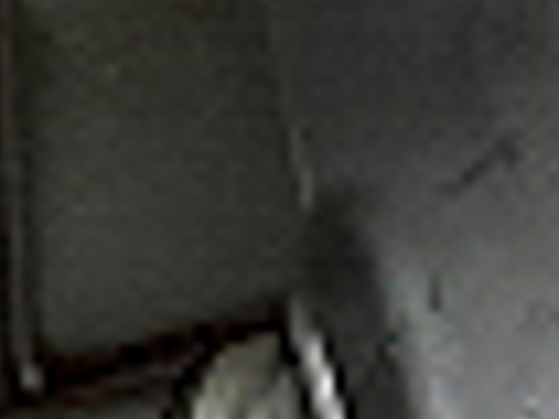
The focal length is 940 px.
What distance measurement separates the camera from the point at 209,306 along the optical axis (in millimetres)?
492

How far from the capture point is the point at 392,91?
0.430 meters

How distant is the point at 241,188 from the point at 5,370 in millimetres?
151

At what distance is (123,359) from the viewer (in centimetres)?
51.0

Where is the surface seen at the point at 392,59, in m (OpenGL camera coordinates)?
(0.052, 0.069, -0.430)

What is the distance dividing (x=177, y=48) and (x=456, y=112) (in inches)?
7.05

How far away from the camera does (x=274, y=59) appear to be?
0.459 meters

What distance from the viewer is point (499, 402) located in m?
0.386

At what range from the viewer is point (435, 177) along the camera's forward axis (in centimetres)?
41.6

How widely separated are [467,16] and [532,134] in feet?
0.205

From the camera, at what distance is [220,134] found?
50.4 centimetres

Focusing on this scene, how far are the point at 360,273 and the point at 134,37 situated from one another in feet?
0.673

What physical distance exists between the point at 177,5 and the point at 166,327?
0.566 feet

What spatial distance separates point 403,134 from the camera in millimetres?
426

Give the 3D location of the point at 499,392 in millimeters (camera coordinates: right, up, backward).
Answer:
(91, -76, -387)

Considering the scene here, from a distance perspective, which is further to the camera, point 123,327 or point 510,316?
point 123,327

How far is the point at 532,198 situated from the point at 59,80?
292 mm

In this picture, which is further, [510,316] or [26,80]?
[26,80]

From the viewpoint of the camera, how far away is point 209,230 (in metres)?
0.499

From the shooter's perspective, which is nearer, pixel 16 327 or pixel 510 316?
pixel 510 316

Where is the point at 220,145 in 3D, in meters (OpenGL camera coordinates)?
(-0.028, 0.034, -0.503)
